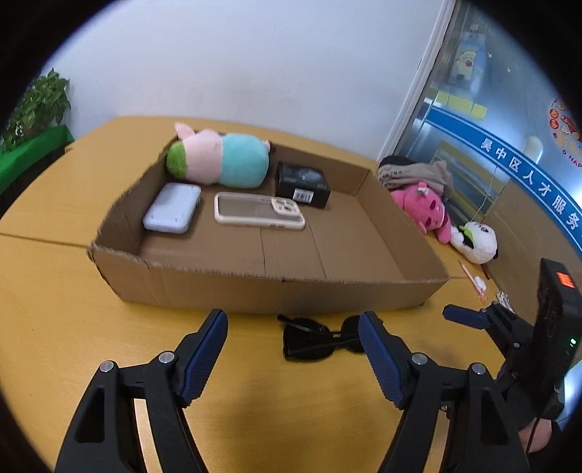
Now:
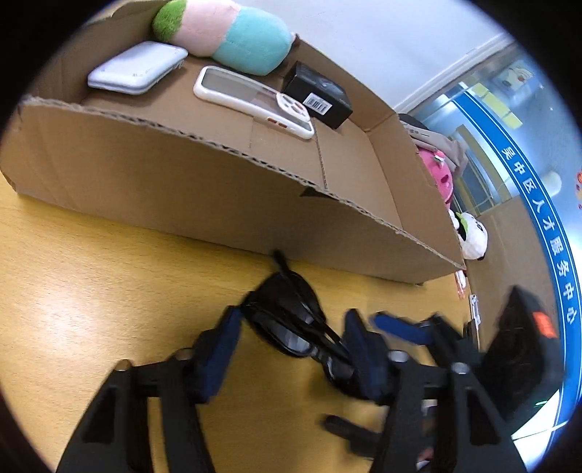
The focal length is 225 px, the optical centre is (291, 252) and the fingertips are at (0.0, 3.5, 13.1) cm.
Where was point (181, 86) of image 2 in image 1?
[205, 215]
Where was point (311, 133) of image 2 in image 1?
[303, 223]
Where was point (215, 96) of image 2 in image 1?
[230, 220]
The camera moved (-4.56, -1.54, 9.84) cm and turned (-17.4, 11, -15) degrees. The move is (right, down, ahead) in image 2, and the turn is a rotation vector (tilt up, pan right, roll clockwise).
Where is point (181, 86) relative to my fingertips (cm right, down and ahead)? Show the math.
Match in image 1: (205, 215)
Lens distortion: too large to triangulate
Depth by eye ≈ 15.8 cm
Right of the camera ≈ -10.9 cm
Down from the camera ≈ -16.6 cm
Offset = (right, down, depth) - fingertips = (-10.9, -16.6, 15.8) - (0.0, 3.5, 13.1) = (-10.9, -20.1, 2.7) cm
Between the fingers? no
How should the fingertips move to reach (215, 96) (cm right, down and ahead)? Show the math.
Match in image 1: (230, 220)
Lens distortion: too large to triangulate
Depth by eye ≈ 16.8 cm
Right of the camera ≈ -7.2 cm
Down from the camera ≈ -14.9 cm
Offset = (right, down, depth) - fingertips = (-7.2, -14.9, 16.8) - (0.0, 3.5, 13.1) = (-7.2, -18.4, 3.7) cm
Between the fingers? no
